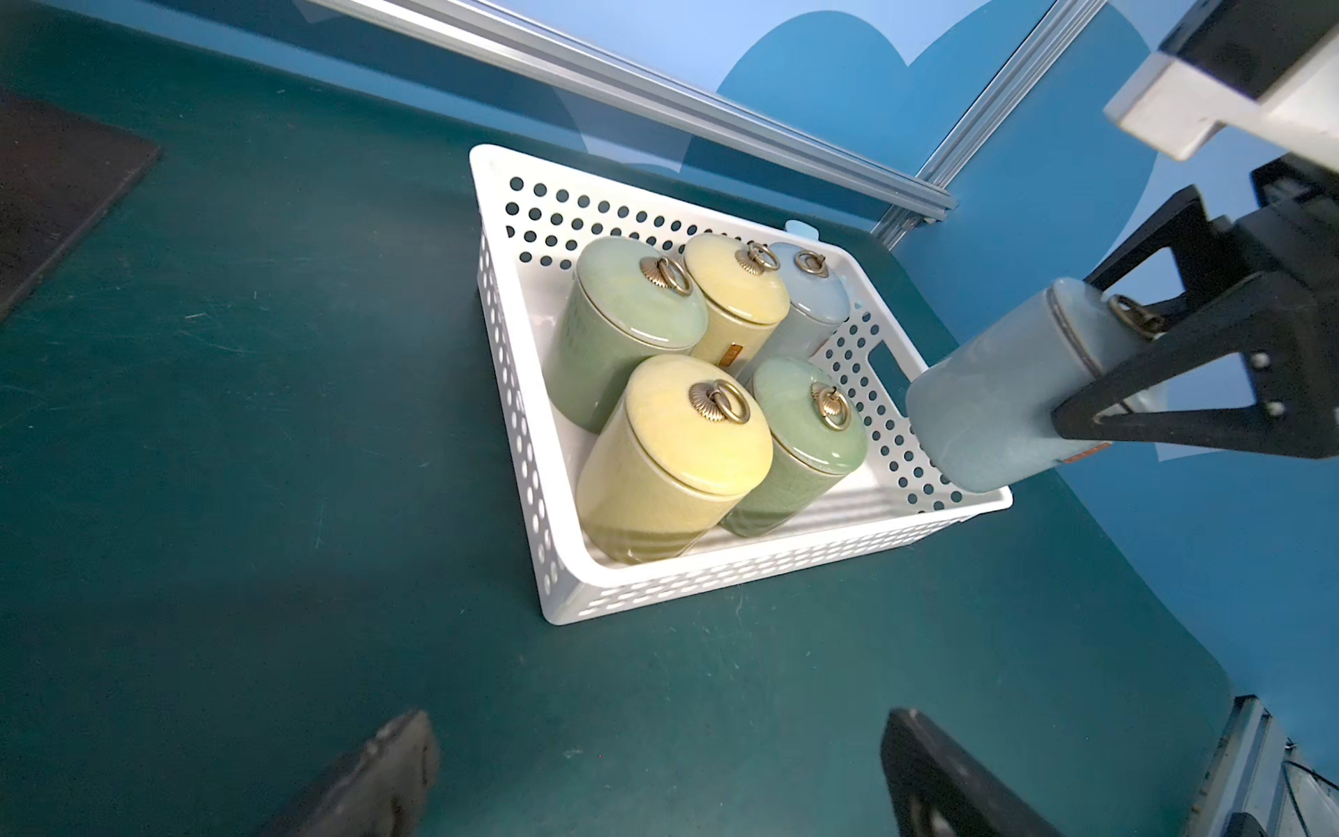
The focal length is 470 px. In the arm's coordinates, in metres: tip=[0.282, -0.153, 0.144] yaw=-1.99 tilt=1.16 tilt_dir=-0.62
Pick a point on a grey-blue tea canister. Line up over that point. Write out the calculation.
Grey-blue tea canister: pixel (1000, 411)
Where the gripper would land: (524, 776)
Gap right in the image ~ 0.183 m
Gap up in the image ~ 0.140 m
Image right, in the arm's axes = (cos(yaw), sin(yaw)) = (cos(-1.99), sin(-1.99)) = (-0.407, -0.913)
Image up, in the arm's axes = (-sin(yaw), cos(yaw)) = (0.913, -0.407)
Move = gap right * image right + gap up * image up = 0.183 * (-0.407, -0.913) + 0.140 * (0.913, -0.407) = (0.053, -0.224) m
Target = tip + move = (0.282, -0.153) + (0.053, -0.224) = (0.335, -0.377) m
Distance to move = sqrt(0.053**2 + (-0.224)**2) = 0.230 m
Already lined up (within 0.02 m)? 0.230 >= 0.02, so no
